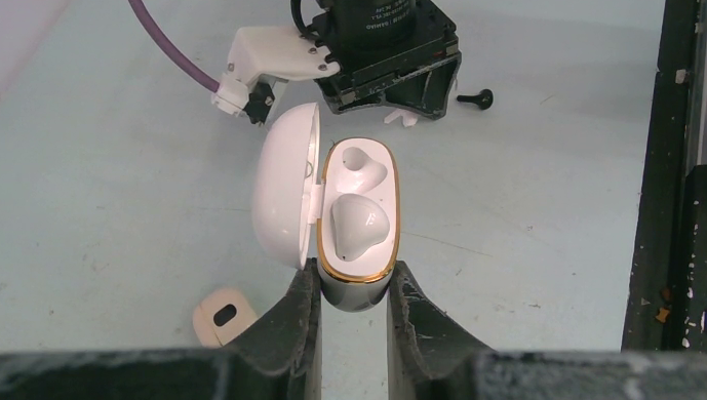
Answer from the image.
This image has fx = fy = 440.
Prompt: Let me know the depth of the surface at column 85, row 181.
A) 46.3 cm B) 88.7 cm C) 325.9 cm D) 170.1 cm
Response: A

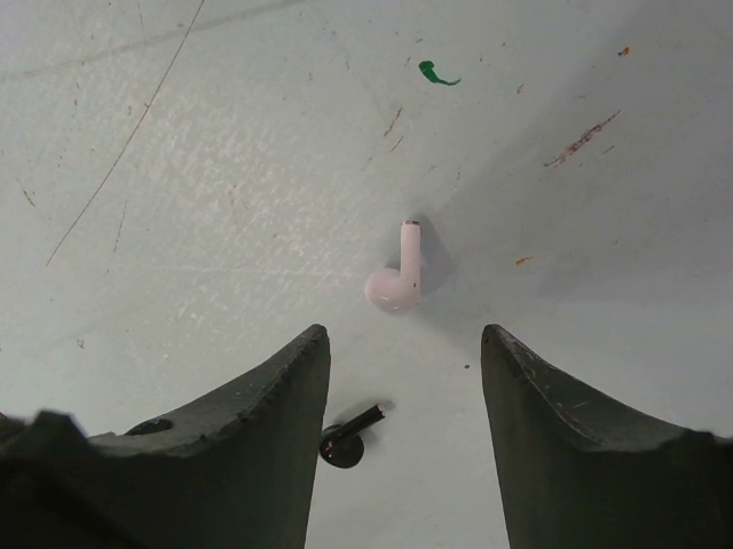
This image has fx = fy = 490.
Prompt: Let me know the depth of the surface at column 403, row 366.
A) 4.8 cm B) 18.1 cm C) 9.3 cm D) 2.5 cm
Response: B

